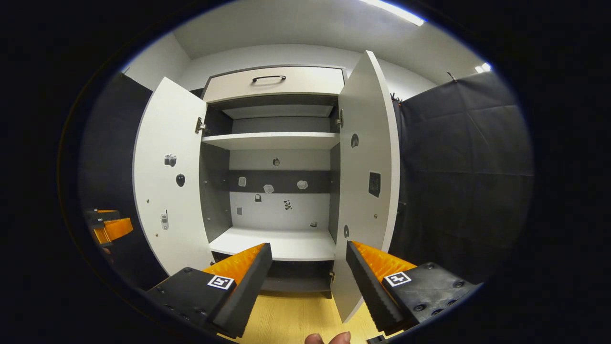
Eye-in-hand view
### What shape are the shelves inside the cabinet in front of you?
Flat and rectangular

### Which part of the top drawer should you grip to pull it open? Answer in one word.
Handle

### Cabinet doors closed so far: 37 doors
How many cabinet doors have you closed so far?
37 doors

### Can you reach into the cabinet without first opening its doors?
Yes, they're already open.

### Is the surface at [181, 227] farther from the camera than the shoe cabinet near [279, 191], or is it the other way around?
shoe cabinet near [279, 191]

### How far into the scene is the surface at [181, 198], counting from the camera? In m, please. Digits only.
0.314

